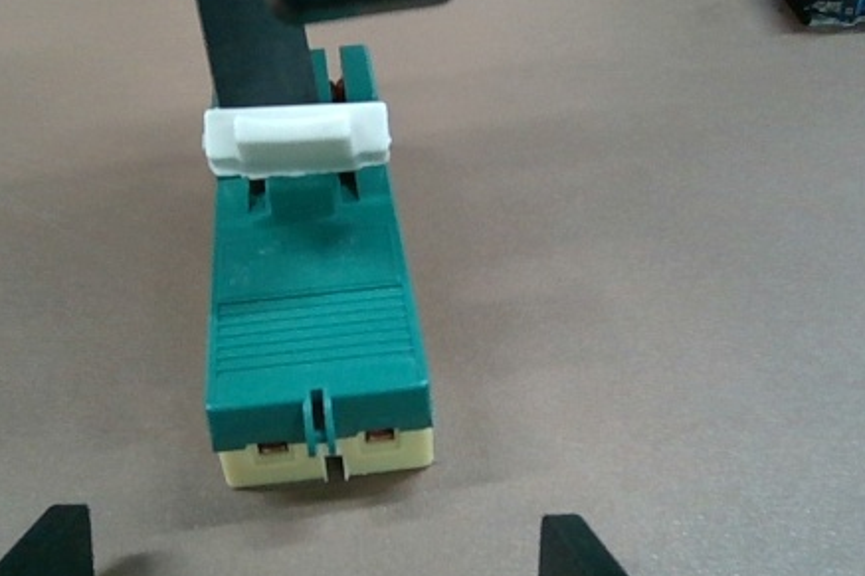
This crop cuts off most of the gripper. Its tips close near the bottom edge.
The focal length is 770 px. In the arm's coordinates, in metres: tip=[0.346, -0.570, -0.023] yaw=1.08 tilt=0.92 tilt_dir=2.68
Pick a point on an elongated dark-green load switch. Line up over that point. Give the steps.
Elongated dark-green load switch: pixel (313, 331)
Going straight down, the gripper lands at: (318, 551)
Error right in the picture ≈ 0.002 m
Error up in the picture ≈ 0.026 m
Picture right, in the arm's axes = (cos(yaw), sin(yaw)) = (cos(1.08), sin(1.08)) = (0.471, 0.882)
Picture up, in the arm's axes = (-sin(yaw), cos(yaw)) = (-0.882, 0.471)
Move = error right × picture right + error up × picture up = 0.002 × (0.471, 0.882) + 0.026 × (-0.882, 0.471) = (-0.022, 0.014) m
Target = tip + move = (0.346, -0.570) + (-0.022, 0.014) = (0.324, -0.556) m
Distance to move = √((-0.022)² + 0.014²) = 0.026 m
Lined up to begin with (within 0.02 m)? 0.026 ≥ 0.02, so no
